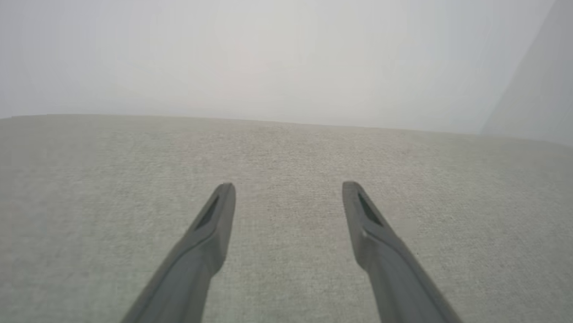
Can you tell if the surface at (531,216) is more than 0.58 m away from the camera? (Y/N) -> N
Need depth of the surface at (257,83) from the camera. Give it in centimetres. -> About 52.6 cm
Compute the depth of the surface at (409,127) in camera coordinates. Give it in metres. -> About 0.650 m
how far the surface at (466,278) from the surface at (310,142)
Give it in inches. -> About 8.2 in
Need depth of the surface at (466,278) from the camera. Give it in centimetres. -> About 20.4 cm
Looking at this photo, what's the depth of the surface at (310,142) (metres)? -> About 0.344 m
